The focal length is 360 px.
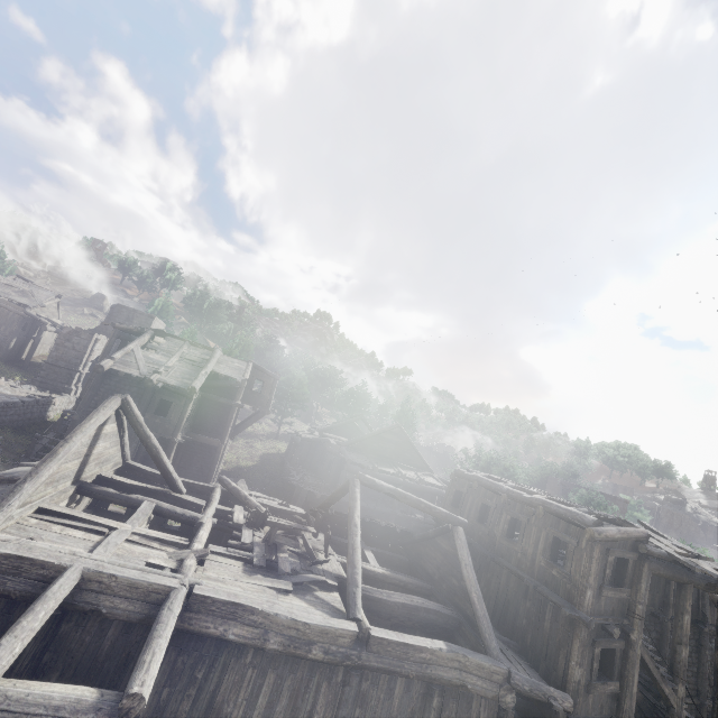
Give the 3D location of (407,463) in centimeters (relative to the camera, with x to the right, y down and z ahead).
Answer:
(407, 875, 2995)

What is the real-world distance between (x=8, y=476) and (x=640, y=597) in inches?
833

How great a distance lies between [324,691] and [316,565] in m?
3.44

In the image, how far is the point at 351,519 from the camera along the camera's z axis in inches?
497

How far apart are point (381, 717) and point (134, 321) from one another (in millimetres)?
43663

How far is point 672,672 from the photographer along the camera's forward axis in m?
12.4

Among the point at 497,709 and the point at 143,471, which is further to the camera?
the point at 143,471

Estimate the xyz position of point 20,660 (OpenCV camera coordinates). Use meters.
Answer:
(-6.92, 6.16, 7.34)

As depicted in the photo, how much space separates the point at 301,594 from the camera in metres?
10.4

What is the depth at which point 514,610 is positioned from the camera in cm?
1385

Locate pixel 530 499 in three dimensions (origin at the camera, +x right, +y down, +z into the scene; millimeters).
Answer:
(7182, 5910, 15070)

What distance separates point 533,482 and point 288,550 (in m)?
46.5

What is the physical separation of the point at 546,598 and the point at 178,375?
21.1m

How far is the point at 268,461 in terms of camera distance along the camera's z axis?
35.2 metres

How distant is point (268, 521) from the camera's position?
44.7 feet

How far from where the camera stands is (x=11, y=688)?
19.1ft

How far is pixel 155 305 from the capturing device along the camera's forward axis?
57500 millimetres

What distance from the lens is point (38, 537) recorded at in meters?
8.73

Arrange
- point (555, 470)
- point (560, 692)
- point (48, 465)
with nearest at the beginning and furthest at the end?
point (48, 465) → point (560, 692) → point (555, 470)

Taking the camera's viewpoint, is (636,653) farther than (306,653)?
Yes

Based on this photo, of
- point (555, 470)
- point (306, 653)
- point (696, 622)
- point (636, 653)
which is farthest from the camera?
point (555, 470)

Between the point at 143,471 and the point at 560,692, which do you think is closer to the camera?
the point at 560,692

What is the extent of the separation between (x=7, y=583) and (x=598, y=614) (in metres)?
16.3
